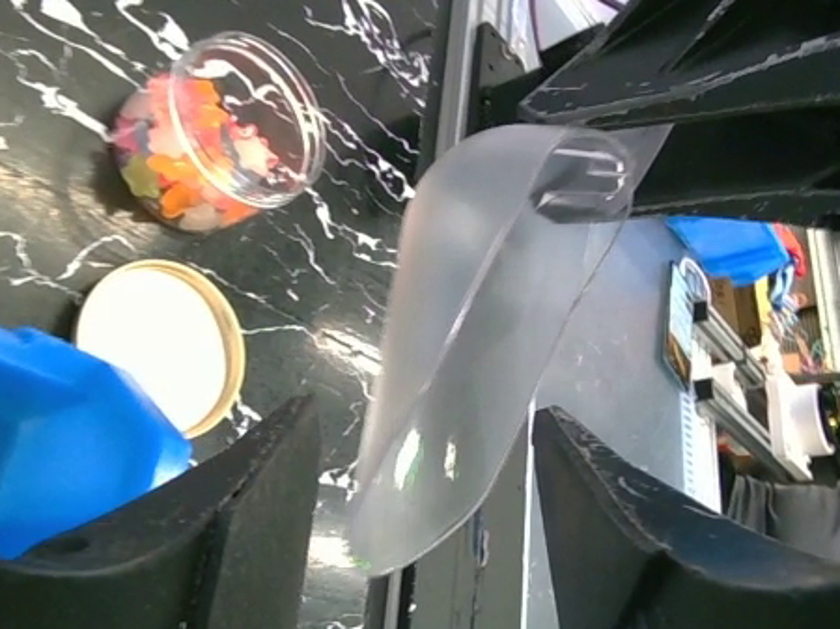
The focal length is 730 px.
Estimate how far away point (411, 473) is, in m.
0.156
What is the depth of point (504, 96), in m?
0.612
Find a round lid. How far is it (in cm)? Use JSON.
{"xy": [161, 342], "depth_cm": 34.6}
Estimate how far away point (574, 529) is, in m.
0.105
